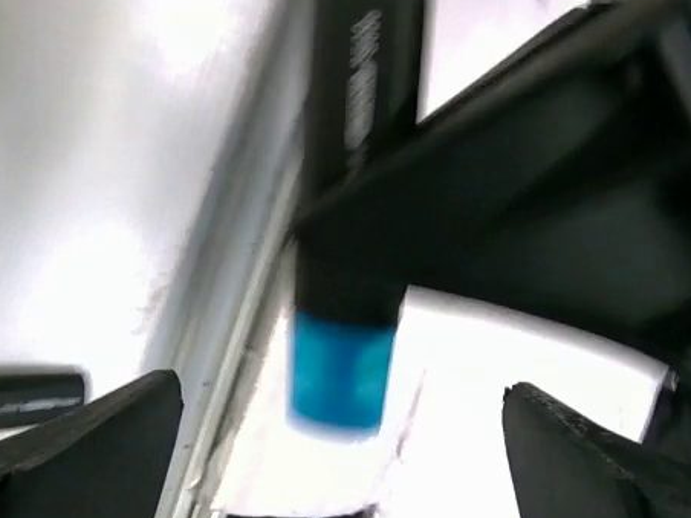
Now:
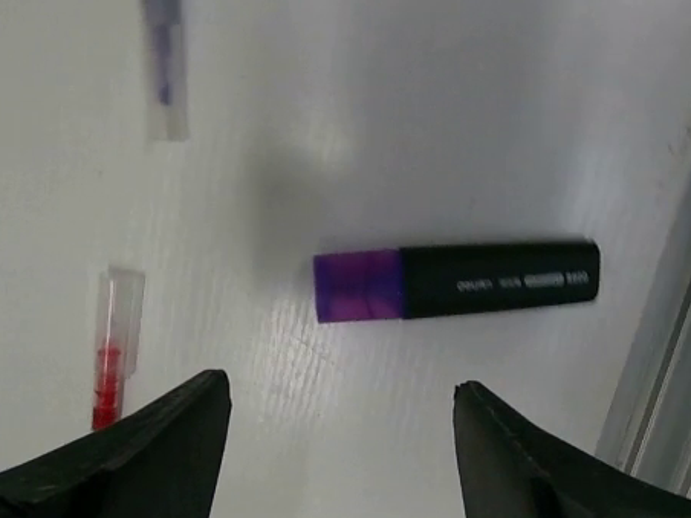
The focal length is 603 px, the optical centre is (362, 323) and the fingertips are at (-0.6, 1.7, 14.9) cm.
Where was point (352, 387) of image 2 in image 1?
out of view
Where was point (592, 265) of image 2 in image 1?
[77, 391]
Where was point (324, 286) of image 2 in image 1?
out of view
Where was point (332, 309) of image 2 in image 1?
out of view
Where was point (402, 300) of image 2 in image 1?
out of view
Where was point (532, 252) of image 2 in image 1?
[26, 384]
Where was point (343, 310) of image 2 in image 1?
out of view
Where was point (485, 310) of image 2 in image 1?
out of view
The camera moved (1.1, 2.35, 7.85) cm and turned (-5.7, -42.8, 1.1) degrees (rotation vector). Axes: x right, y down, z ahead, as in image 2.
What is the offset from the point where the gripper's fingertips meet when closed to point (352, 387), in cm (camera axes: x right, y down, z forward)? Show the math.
Same point in image 1: out of view, so can't triangulate
Estimated depth ≈ 24.6 cm
Right of the camera = (x - centre x) × depth / focal length = (352 - 362) × 24.6 / 603 = -0.4 cm
Down from the camera = (y - centre y) × depth / focal length = (387 - 323) × 24.6 / 603 = 2.6 cm
From the fingertips = (right, down, depth) - fingertips = (-0.4, 2.6, 24.6) - (-0.6, 1.7, 14.9) = (0.2, 0.9, 9.7) cm
Between the fingers? no
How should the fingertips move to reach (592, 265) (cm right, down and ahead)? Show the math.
Same point in image 1: (77, 391)
Lens distortion: small
Corrected for the turn = (77, 391) rotated by (5.7, 42.8, -1.1) degrees = (553, 327)
Disparity in y = 327 - 265 = 62 px
Pixels from centre = 327 - 323 = 4 px
Depth = (focal length × move down - pixels from centre × move ahead) / disparity = (603 × 2.35 - 4 × 7.85) / 62 = (1417.05 - 31.4) / 62 = 1385.65 / 62 = 22.3 cm
Right of the camera = (x - centre x) × depth / focal length = (592 - 362) × 22.3 / 603 = 8.5 cm
Down from the camera = (y - centre y) × depth / focal length = (265 - 323) × 22.3 / 603 = -2.1 cm
From the fingertips = (right, down, depth) - fingertips = (8.5, -2.1, 22.3) - (-0.6, 1.7, 14.9) = (9.1, -3.8, 7.4) cm
Between the fingers? no
